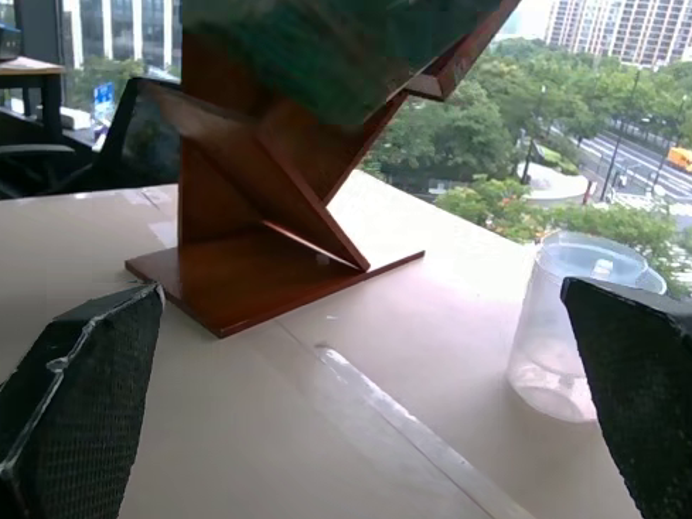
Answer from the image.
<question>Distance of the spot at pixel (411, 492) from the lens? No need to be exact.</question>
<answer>About 32 centimetres</answer>
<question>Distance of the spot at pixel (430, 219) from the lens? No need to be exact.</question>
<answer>About 74 centimetres</answer>
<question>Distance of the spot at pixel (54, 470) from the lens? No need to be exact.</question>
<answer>About 6 centimetres</answer>
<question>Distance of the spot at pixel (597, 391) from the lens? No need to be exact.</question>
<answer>About 9 centimetres</answer>
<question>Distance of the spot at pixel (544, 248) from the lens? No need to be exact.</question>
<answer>About 39 centimetres</answer>
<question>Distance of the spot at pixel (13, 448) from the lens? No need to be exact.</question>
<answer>About 6 centimetres</answer>
